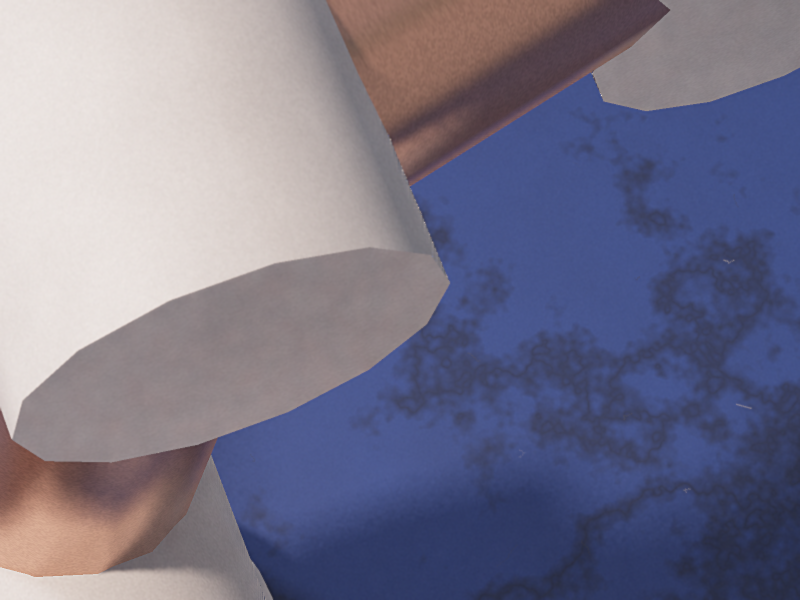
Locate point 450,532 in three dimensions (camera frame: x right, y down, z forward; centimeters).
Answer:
(1.4, 6.6, 78.6)

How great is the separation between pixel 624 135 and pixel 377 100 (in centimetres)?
39.2

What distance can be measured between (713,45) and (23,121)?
0.16 m

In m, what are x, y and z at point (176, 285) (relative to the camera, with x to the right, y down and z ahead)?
(-0.032, -0.002, 0.401)

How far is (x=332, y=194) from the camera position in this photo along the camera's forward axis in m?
0.41

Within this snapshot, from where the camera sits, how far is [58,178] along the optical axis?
0.41m

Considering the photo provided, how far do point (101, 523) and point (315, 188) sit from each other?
0.14 metres

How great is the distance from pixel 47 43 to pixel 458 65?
2.93 inches

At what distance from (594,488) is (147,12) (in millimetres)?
398

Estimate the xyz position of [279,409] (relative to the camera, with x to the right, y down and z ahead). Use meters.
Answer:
(-0.020, 0.018, 0.466)

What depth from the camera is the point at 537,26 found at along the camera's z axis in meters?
0.47

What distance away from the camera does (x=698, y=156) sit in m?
0.83

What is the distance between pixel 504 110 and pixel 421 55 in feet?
0.10

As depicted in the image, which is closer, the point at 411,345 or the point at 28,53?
the point at 28,53

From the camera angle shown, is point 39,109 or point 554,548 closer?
point 39,109

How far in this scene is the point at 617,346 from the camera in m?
0.81

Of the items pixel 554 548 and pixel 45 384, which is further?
pixel 554 548

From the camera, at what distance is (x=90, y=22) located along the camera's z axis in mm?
415

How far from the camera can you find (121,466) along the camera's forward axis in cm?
50.3

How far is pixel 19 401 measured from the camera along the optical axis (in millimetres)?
418

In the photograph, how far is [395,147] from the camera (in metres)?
0.45
